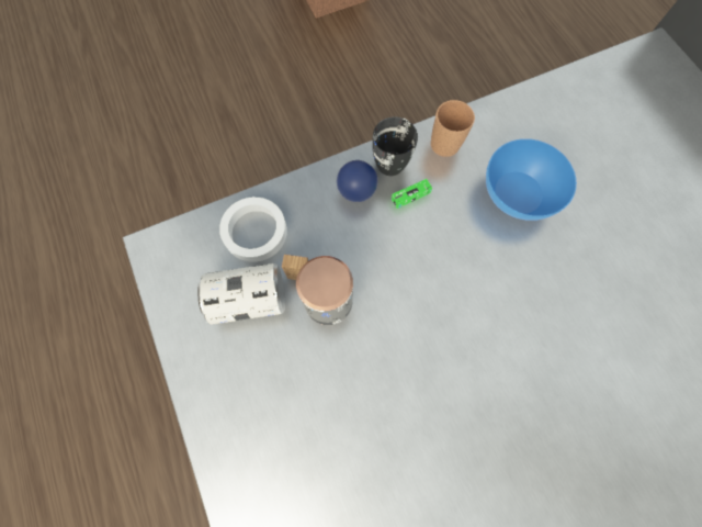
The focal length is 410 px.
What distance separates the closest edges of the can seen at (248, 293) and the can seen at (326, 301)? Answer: approx. 2.8 centimeters
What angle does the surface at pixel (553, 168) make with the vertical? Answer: approx. 28°
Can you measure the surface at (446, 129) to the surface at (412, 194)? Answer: approx. 11.3 centimeters
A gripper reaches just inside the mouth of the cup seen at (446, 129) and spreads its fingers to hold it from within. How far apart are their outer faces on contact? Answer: approx. 5.7 centimeters
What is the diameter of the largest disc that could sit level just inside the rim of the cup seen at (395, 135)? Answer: approx. 6.7 centimeters
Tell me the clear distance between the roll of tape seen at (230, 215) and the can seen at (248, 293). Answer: approx. 2.4 centimeters
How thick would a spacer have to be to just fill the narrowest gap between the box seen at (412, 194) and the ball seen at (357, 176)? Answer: approx. 2.8 centimeters
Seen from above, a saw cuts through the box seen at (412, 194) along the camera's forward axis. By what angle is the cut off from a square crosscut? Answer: approx. 27°
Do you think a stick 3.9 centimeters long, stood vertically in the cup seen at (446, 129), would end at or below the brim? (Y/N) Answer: Y
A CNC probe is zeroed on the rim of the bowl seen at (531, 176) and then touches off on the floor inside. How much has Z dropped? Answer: approx. 5.2 centimeters
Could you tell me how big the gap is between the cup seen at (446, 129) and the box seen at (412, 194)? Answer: approx. 6.1 centimeters
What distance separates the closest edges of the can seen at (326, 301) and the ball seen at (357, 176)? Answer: approx. 12.4 centimeters
